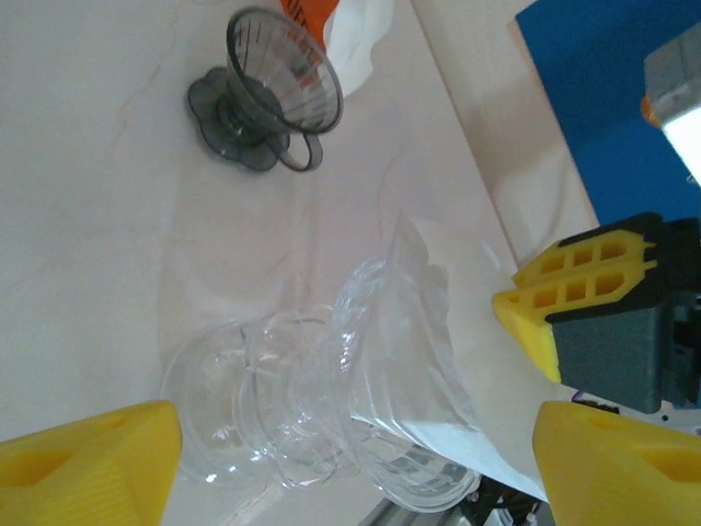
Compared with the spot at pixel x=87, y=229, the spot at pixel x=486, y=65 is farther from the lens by 45.0 centimeters.
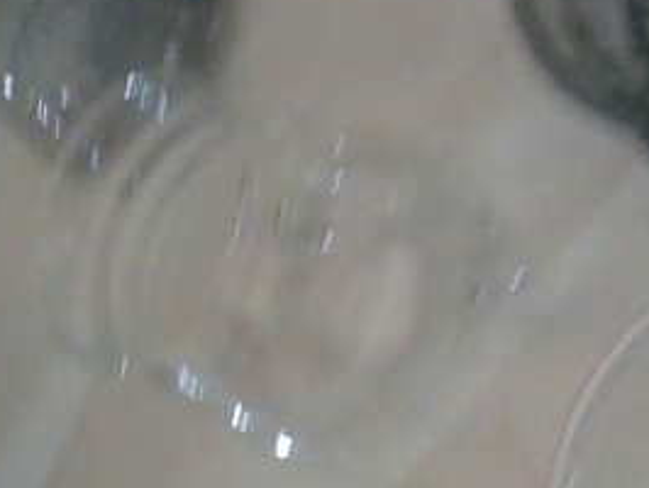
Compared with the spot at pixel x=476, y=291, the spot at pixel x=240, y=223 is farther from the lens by 6.7 centimeters.
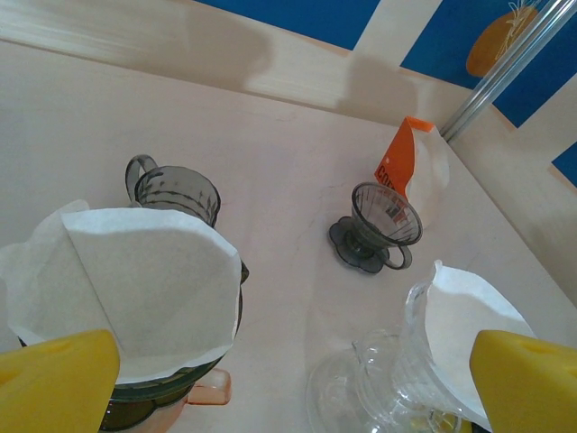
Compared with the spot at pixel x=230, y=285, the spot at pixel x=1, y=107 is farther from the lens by 22.6 centimeters.
